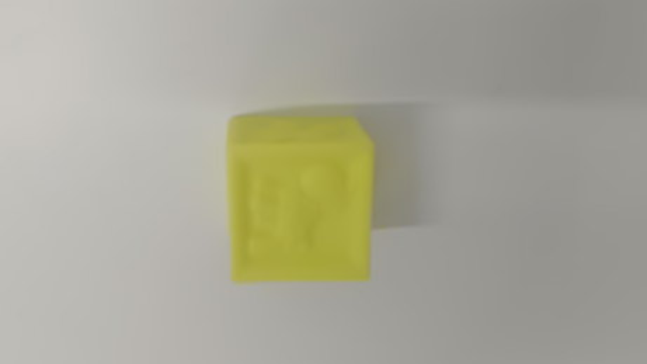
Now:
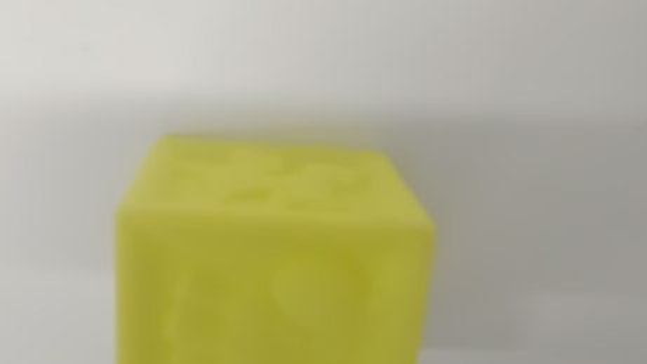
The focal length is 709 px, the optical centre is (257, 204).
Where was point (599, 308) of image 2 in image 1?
[483, 196]
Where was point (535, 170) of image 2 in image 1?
[439, 121]
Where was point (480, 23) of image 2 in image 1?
[401, 43]
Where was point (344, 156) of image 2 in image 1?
[333, 120]
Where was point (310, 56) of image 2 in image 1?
[311, 68]
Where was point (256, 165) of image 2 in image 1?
[286, 127]
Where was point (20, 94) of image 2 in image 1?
[156, 99]
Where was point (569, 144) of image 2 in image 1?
[455, 105]
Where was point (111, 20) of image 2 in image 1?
[204, 56]
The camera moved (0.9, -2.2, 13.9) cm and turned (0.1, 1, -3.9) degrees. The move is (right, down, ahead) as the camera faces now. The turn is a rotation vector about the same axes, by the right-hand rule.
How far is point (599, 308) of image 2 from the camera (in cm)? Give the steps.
Same point in image 1: (483, 196)
Lens distortion: small
With the camera's turn undone = (483, 196) rotated by (-0.1, -1, 3.9) degrees = (469, 212)
Shift in x = 469 − 599 = -130 px
Pixels from centre = 469 − 257 = 212 px
Depth = (focal length × move right − pixels from centre × move ahead) ÷ shift = (709 × 0.9 − 212 × 13.9) ÷ (-130) = (638.1 − 2946.8) ÷ (-130) = -2308.7 ÷ (-130) = 17.8 cm
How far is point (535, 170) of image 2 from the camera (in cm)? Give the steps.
Same point in image 1: (439, 121)
Lens distortion: small
With the camera's turn undone = (439, 121) rotated by (-0.1, -1, 3.9) degrees = (431, 135)
Shift in x = 431 − 535 = -104 px
Pixels from centre = 431 − 257 = 174 px
Depth = (focal length × move right − pixels from centre × move ahead) ÷ shift = (709 × 0.9 − 174 × 13.9) ÷ (-104) = (638.1 − 2418.6) ÷ (-104) = -1780.5 ÷ (-104) = 17.1 cm
